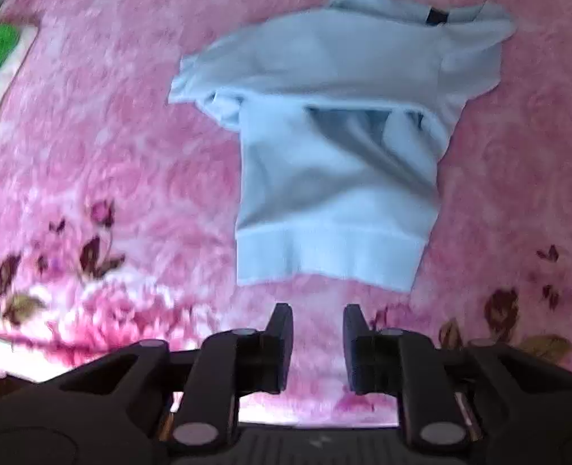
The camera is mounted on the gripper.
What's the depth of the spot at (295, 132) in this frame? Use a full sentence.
The camera is separated from the spot at (295, 132) by 516 mm.

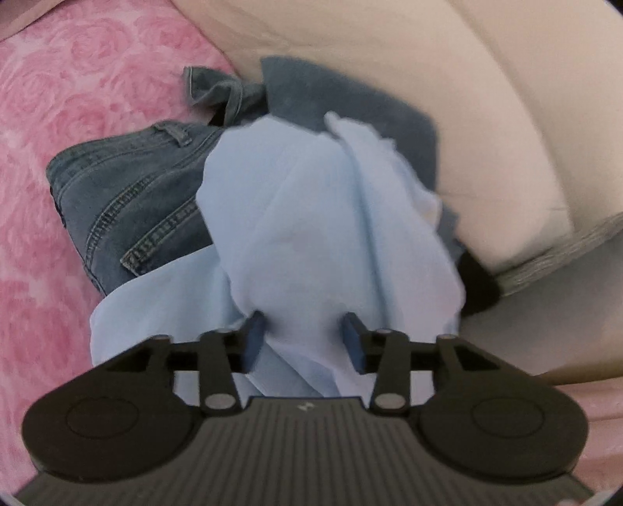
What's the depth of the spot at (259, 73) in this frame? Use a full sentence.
The camera is separated from the spot at (259, 73) by 331 mm.

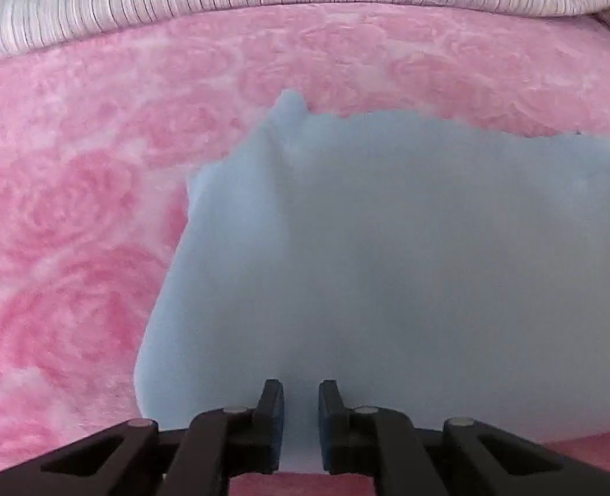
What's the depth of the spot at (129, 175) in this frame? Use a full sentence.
The camera is separated from the spot at (129, 175) by 304 mm.

